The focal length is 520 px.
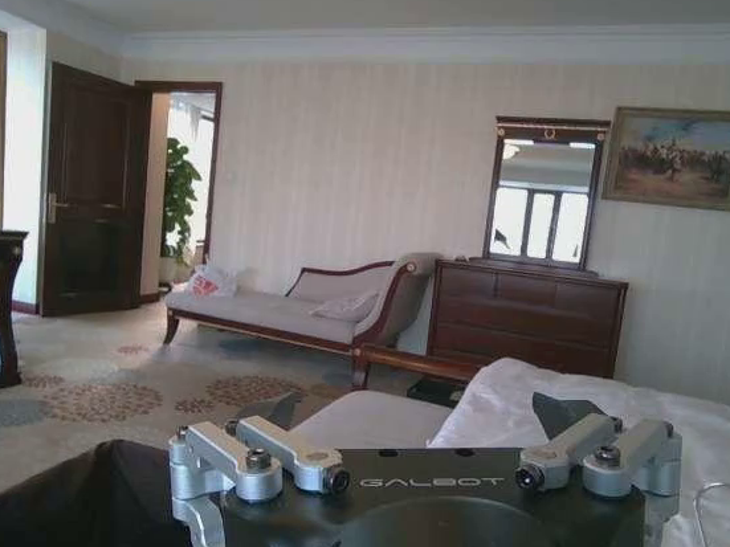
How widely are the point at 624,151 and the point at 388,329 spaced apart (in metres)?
1.950

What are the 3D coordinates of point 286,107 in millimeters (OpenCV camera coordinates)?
(-625, -1333, 4254)

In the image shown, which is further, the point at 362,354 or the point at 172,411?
the point at 172,411

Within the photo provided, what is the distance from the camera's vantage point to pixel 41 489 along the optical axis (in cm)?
72.9

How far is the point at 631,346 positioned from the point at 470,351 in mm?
1112

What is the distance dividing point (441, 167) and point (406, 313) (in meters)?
1.119

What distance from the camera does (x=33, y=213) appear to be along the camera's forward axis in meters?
4.156

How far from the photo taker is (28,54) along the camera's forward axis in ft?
13.430

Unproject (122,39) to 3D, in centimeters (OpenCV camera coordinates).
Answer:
(-212.4, -205.8, 468.6)

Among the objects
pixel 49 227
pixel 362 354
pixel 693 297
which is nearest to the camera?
pixel 362 354

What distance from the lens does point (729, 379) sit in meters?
3.220

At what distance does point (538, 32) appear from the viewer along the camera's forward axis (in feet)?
11.505

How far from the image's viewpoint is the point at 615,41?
3.376m

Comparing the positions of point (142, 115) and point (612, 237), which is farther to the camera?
point (142, 115)

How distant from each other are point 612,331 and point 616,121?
1.416 meters

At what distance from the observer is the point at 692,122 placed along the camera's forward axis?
10.593 feet

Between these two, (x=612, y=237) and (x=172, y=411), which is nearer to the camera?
(x=172, y=411)

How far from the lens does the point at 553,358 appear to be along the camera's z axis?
124.51 inches

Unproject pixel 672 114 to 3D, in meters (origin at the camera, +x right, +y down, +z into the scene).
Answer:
(1.975, -1.023, 3.268)

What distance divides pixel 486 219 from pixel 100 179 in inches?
126.89

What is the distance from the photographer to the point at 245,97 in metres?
4.381

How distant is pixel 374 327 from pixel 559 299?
1.157 meters

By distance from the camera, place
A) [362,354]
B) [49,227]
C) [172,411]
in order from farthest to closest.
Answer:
1. [49,227]
2. [172,411]
3. [362,354]
